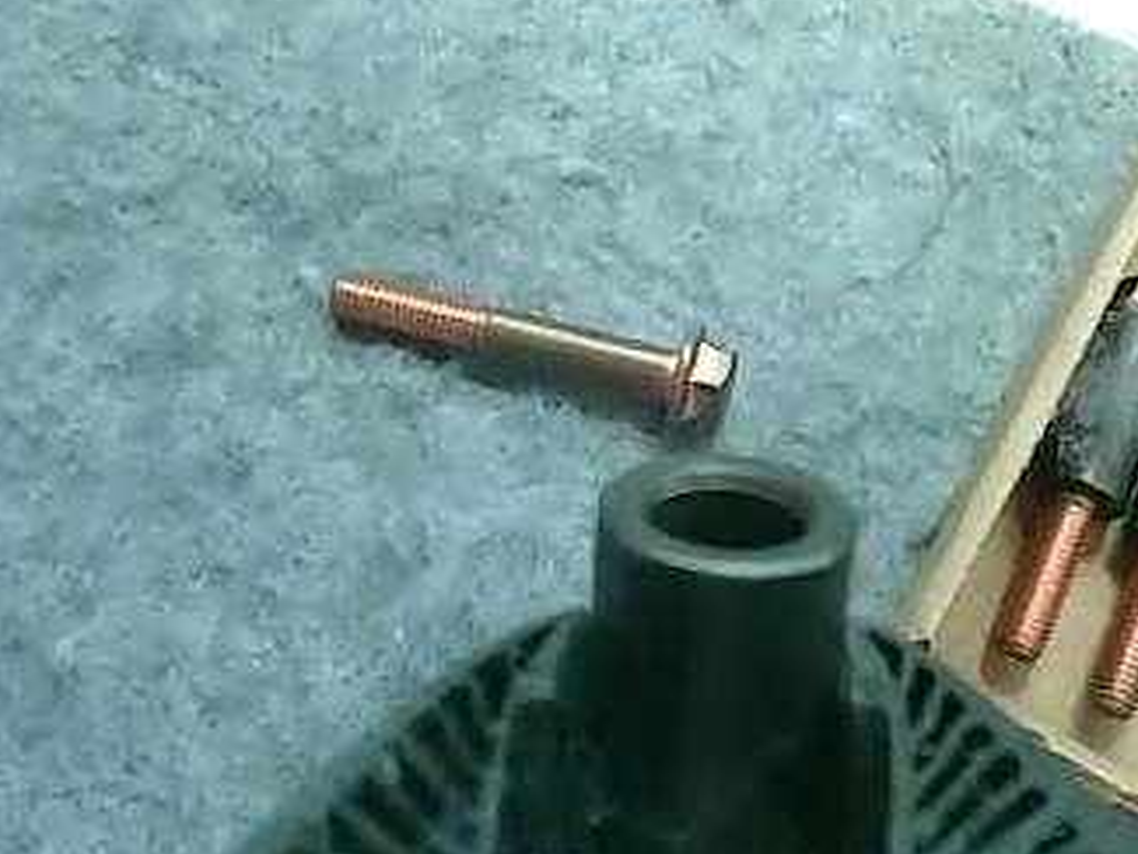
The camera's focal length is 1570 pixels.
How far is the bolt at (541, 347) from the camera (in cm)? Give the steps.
Real size ≈ 7.6 cm
Edge pixels: (329, 294), (730, 394)
Apparent size = √((730 - 329)² + (394 - 294)²) = 413 px
Depth = focal length × real size / apparent size = 1570 × 7.6 / 413 = 28.9 cm
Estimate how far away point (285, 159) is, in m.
0.300
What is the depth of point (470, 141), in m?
0.305
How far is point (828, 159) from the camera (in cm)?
31.4
